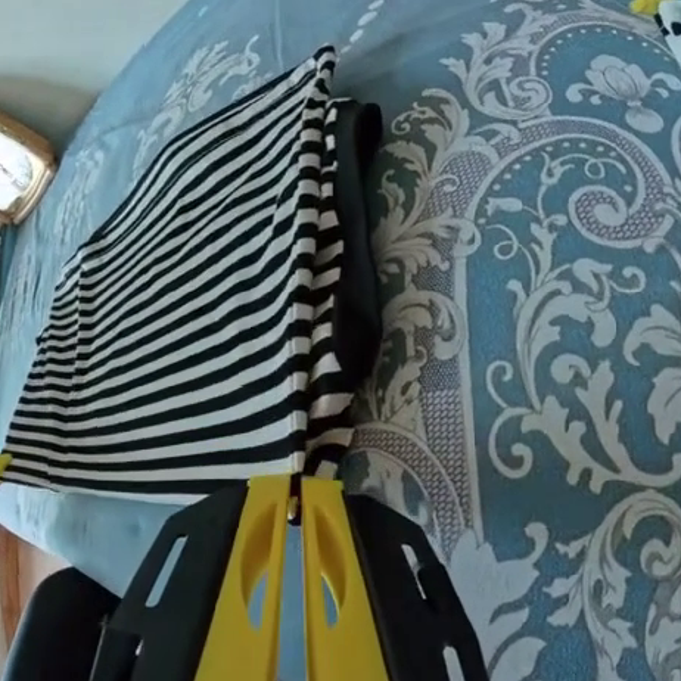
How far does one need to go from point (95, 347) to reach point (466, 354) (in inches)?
17.80

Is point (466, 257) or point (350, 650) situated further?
point (466, 257)

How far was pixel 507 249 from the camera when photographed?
0.205 metres

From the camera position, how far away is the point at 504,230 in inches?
8.23

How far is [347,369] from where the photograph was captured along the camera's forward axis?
0.219 metres

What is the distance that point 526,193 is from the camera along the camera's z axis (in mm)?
208

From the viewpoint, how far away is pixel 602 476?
14.6cm

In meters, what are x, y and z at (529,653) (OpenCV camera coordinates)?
(0.086, 0.121, 0.129)

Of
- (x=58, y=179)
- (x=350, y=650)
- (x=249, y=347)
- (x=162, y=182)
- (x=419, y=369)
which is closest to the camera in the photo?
(x=350, y=650)

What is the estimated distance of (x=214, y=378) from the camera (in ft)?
1.002

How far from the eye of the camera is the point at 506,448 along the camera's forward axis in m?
0.173

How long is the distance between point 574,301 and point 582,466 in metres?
0.073

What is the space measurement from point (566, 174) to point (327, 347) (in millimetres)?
157

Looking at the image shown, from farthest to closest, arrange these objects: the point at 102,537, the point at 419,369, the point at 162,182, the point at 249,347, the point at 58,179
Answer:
1. the point at 58,179
2. the point at 162,182
3. the point at 102,537
4. the point at 249,347
5. the point at 419,369

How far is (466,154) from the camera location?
237 millimetres

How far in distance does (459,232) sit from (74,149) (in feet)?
3.469

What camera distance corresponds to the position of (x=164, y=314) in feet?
1.248

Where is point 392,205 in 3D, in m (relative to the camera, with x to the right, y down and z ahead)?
(0.032, -0.083, 0.257)

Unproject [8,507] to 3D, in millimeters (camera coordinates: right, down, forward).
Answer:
(-728, 307, 664)

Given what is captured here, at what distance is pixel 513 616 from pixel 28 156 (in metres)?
1.378

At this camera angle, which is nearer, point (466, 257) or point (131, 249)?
point (466, 257)

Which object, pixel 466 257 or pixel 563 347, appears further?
pixel 466 257

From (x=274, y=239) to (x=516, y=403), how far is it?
197mm
